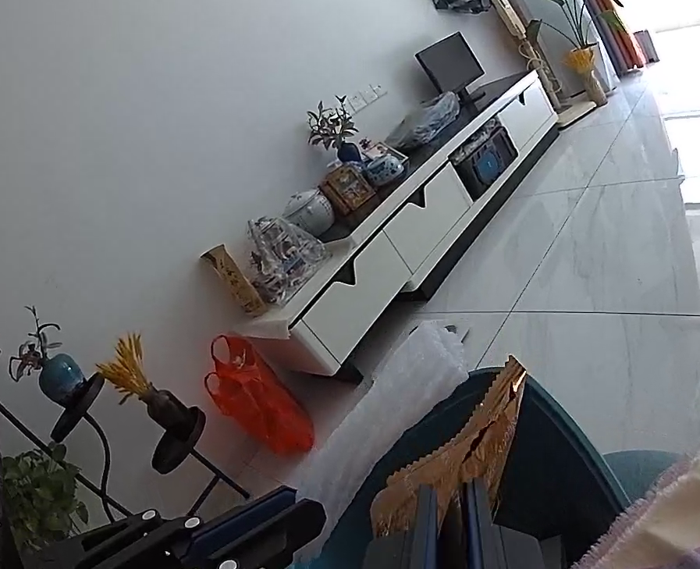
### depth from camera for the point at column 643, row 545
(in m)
0.1 m

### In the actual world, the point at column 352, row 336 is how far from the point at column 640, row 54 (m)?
3.0 m

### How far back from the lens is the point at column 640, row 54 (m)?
2.7 m

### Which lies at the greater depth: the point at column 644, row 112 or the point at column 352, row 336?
The point at column 644, row 112

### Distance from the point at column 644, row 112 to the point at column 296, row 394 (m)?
2.3 m

